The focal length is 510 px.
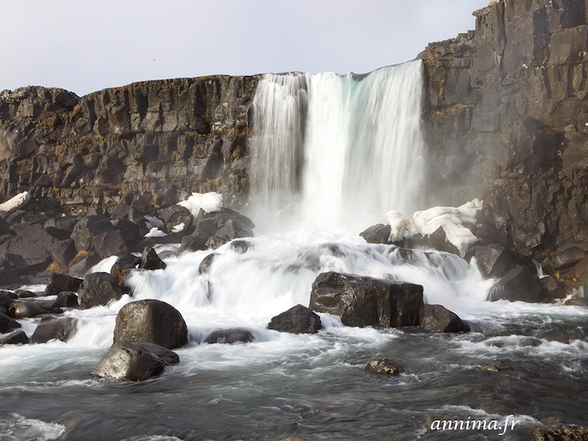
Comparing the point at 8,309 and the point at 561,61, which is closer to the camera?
the point at 8,309

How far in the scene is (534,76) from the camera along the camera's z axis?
19.6 metres

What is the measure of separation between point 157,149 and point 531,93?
2009 centimetres

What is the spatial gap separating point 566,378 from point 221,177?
2205cm

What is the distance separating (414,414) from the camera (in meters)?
6.97

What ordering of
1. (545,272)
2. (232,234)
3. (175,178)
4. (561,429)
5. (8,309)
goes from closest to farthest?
(561,429), (8,309), (545,272), (232,234), (175,178)

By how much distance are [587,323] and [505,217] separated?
21.5ft

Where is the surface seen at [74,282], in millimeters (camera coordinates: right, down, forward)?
(-7500, 2122, 17310)

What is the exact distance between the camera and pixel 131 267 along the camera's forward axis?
17.4 metres

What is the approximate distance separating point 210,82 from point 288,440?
83.7 ft

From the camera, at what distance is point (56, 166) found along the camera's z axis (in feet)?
105

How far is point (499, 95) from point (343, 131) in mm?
7513

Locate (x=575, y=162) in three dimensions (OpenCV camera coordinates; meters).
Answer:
(10.03, -2.07, 18.09)

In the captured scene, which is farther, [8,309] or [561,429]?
[8,309]

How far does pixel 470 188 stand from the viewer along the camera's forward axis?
21597 mm

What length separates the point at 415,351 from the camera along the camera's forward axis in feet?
33.8

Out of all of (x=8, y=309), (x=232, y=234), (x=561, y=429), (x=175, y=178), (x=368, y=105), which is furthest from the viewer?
(x=175, y=178)

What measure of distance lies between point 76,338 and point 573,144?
17.3 m

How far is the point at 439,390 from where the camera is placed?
798 cm

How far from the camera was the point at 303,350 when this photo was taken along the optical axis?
1064cm

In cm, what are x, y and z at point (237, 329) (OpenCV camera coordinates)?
(-130, 252, 1168)

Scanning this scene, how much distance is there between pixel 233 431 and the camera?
21.7 ft

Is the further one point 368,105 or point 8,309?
point 368,105
